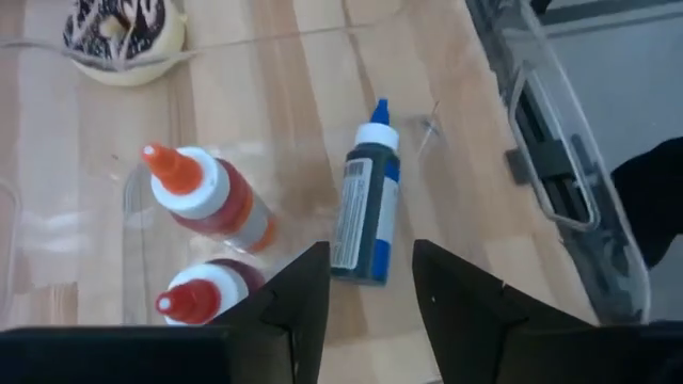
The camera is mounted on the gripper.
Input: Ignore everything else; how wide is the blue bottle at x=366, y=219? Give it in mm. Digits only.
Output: 33
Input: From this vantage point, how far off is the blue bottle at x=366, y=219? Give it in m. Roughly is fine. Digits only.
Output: 0.19
